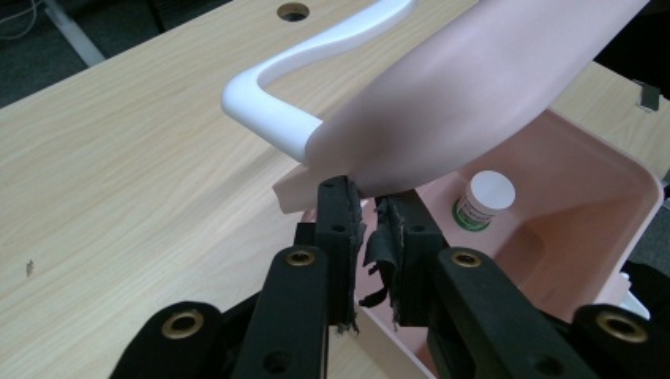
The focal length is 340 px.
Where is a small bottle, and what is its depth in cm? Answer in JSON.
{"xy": [487, 199], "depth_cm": 30.4}
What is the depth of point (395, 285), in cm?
8.2
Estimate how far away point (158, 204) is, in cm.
35.1
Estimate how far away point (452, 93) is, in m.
0.075
